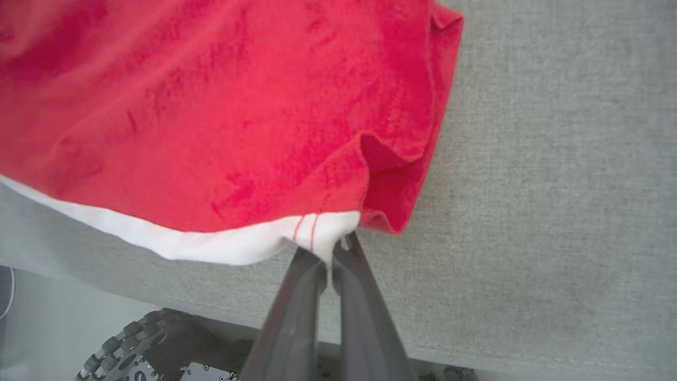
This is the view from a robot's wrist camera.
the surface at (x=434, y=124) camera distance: 10 cm
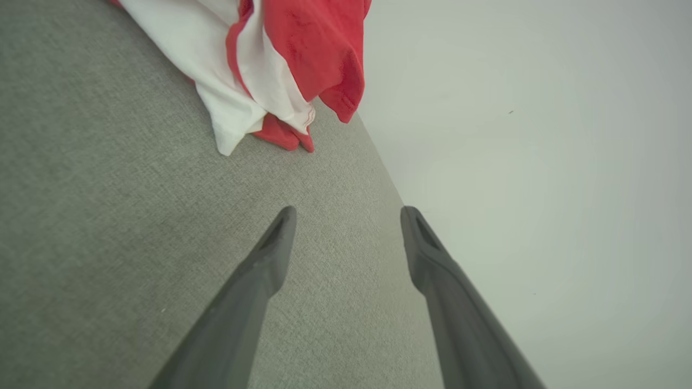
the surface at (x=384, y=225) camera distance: 31 cm
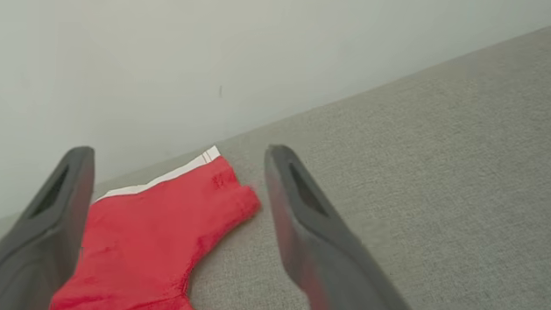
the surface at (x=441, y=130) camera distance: 37 cm
